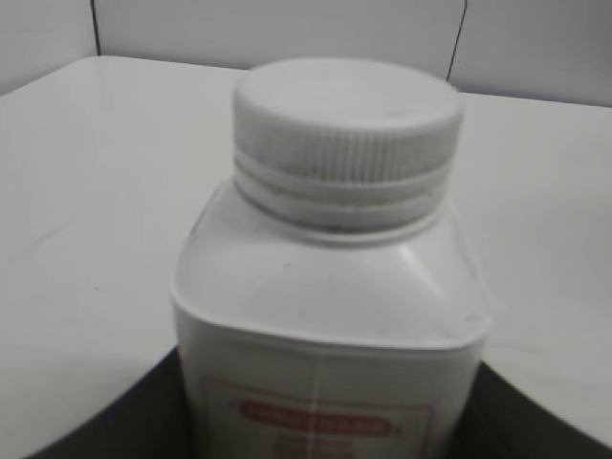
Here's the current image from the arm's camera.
Tell me the distance from the viewpoint to pixel x=579, y=75.
53.1 centimeters
How far into the scene is pixel x=138, y=37, counting from the camera?
53.8 centimeters
Nearer to camera: pixel x=3, y=316, or pixel x=415, y=44?
pixel x=3, y=316
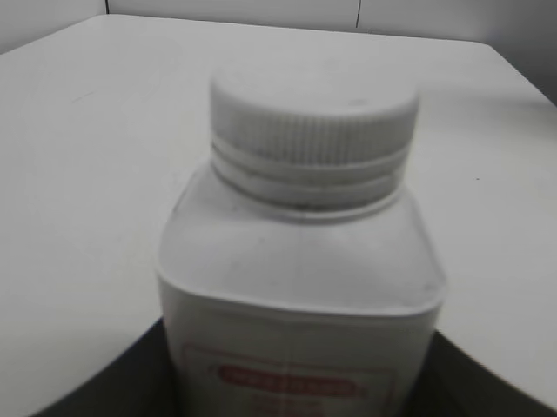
Tell me the distance from the viewpoint to pixel x=418, y=56.
45.7 centimeters
How far into the scene is pixel x=531, y=281, counting from the camera?
20.2 centimeters
Nearer to camera: pixel x=3, y=150, or pixel x=55, y=28?
pixel x=3, y=150
